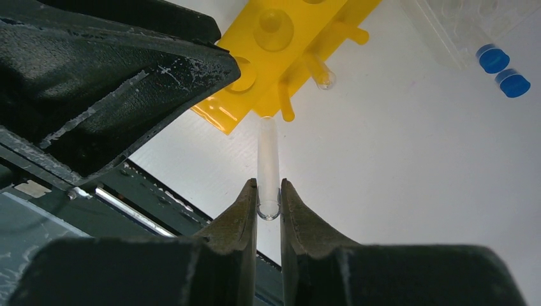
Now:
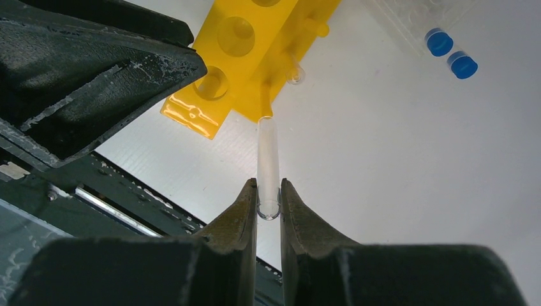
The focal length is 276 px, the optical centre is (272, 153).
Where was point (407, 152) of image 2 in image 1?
[435, 163]
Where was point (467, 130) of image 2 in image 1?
[497, 144]
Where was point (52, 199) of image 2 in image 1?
[72, 198]
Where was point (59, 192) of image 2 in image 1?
[78, 191]
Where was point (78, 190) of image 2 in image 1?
[98, 190]
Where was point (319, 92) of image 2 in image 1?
[352, 100]
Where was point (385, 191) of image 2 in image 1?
[409, 201]
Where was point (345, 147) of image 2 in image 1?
[373, 157]
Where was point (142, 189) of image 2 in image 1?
[163, 191]
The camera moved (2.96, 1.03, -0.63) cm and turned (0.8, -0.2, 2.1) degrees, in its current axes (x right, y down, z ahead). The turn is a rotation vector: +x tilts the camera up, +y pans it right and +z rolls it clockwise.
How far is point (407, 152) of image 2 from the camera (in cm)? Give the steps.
Match in image 1: (435, 163)
Lens distortion: small
With the camera's turn undone = (435, 163) rotated by (-0.8, 0.2, -2.1) degrees = (437, 161)
Parallax in x = 437 − 407 = 30 px
Pixels from centre = 437 − 272 = 165 px
Depth = (focal length × move right − pixels from centre × move ahead) ÷ parallax = (276 × 2.96 − 165 × (-0.63)) ÷ 30 = (816.96 − (-103.95)) ÷ 30 = 920.91 ÷ 30 = 30.7 cm
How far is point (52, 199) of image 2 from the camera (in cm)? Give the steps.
Match in image 1: (72, 198)
Lens distortion: small
With the camera's turn undone = (72, 198) rotated by (-0.8, 0.2, -2.1) degrees = (75, 209)
Parallax in x = 75 − 52 = 23 px
Pixels from centre = 75 − 272 = -197 px
Depth = (focal length × move right − pixels from centre × move ahead) ÷ parallax = (276 × 2.96 − (-197) × (-0.63)) ÷ 23 = (816.96 − 124.11) ÷ 23 = 692.85 ÷ 23 = 30.1 cm
